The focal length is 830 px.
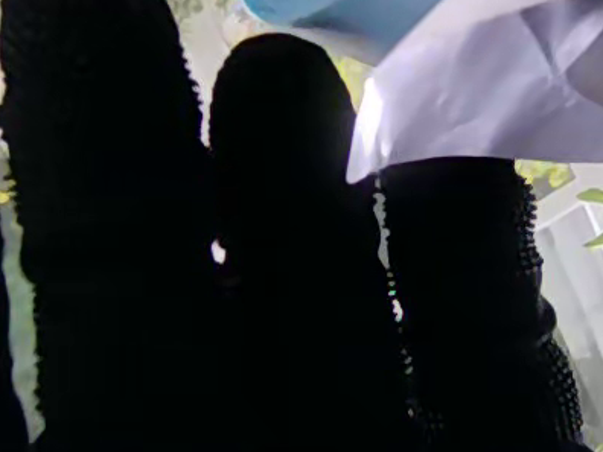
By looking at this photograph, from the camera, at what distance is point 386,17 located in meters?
0.09

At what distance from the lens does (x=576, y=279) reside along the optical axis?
562mm

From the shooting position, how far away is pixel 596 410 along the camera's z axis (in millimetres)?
581

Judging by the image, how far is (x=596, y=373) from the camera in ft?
1.89

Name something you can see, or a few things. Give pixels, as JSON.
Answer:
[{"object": "crumpled white label", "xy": [533, 29]}]
